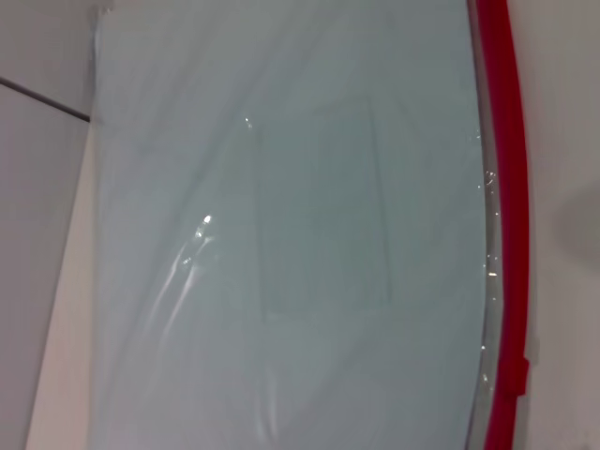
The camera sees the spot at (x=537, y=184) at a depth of 22.1 cm.
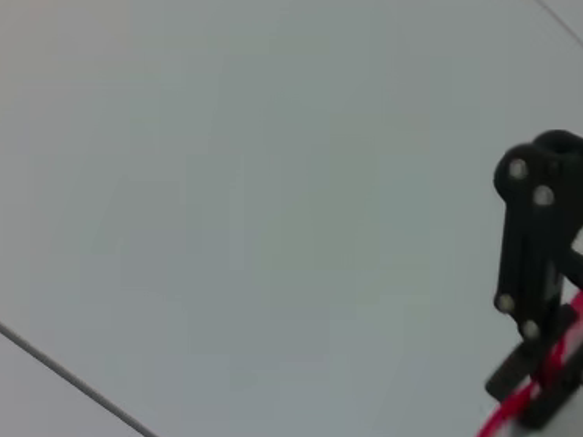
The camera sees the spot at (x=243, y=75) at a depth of 48.5 cm.
